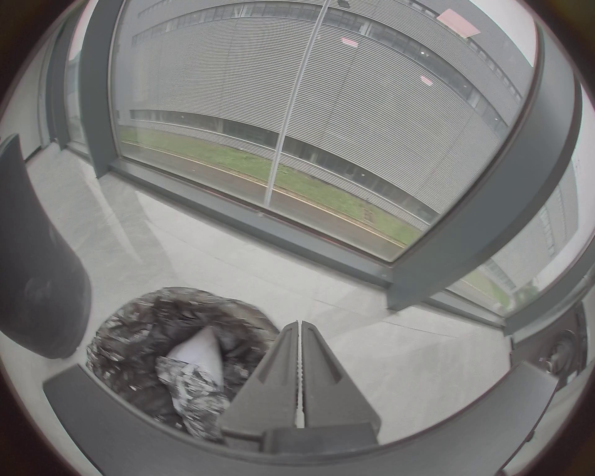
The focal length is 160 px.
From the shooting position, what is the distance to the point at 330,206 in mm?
467

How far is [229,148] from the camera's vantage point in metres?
0.416

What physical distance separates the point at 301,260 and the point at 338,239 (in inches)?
5.86

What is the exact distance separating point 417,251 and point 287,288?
429 millimetres

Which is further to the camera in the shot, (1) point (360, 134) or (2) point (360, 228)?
(2) point (360, 228)

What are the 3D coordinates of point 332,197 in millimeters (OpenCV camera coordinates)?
(100, -118, 446)

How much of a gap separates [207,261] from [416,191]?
606 mm

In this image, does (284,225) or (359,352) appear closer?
(359,352)

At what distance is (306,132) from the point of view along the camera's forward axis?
0.346 m

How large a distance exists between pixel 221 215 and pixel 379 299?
2.000 feet

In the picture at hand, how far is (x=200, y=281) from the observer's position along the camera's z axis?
37.6cm

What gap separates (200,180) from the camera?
20.62 inches

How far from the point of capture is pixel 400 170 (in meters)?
0.342

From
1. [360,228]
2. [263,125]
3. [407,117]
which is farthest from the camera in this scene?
[360,228]

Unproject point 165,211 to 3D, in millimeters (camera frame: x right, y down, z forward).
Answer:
(-463, -97, 468)

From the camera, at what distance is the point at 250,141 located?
15.41 inches

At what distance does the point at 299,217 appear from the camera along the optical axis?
0.525 metres

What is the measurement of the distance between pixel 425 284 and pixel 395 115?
0.440 meters

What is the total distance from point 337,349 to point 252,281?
30.0 centimetres

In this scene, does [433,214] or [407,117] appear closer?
[407,117]

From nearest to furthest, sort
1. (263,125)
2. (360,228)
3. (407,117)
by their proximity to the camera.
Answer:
(407,117)
(263,125)
(360,228)

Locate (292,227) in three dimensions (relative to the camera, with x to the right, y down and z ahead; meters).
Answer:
(-0.014, -0.038, 0.545)

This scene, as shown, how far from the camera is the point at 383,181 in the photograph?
0.372 metres
